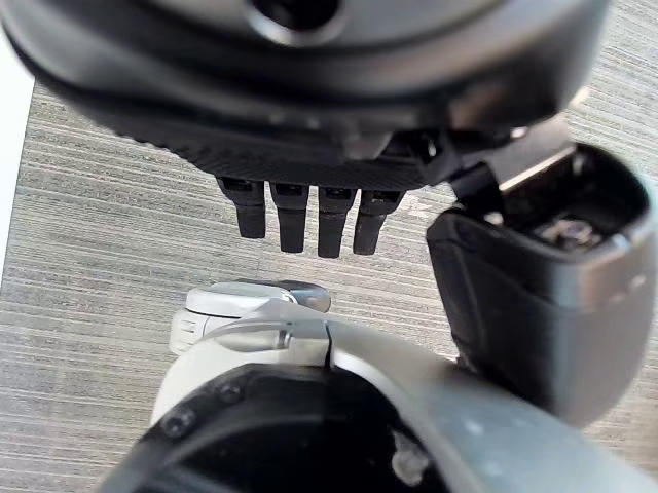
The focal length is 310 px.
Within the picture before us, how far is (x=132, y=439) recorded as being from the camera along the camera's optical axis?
0.643 meters

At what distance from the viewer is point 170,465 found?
0.326 ft

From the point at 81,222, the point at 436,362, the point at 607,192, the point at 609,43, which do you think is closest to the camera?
the point at 607,192

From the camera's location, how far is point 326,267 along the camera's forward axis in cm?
63.1

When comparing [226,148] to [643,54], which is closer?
[226,148]

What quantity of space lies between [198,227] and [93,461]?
1.760 feet

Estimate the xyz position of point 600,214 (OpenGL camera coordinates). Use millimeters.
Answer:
(50, 9, -61)

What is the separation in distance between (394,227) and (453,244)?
0.590 m

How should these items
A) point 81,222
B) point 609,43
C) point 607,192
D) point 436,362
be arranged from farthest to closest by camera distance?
point 609,43 → point 81,222 → point 436,362 → point 607,192

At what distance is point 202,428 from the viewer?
9.2 cm

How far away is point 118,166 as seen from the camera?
1.894ft

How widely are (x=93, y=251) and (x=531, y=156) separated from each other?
716 millimetres

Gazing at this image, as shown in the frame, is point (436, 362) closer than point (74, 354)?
Yes

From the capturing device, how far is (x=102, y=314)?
0.598 meters

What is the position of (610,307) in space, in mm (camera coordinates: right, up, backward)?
(52, -9, -60)

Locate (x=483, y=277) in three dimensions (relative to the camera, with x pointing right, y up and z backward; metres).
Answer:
(0.030, -0.004, -0.067)

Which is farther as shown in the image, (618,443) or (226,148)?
(618,443)

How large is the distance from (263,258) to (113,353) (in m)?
0.359

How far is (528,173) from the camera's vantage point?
0.063m

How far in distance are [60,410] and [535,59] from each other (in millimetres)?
898

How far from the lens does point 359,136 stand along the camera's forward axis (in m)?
0.055

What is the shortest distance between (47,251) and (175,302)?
0.241 m

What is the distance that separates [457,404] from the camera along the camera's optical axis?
0.217 ft
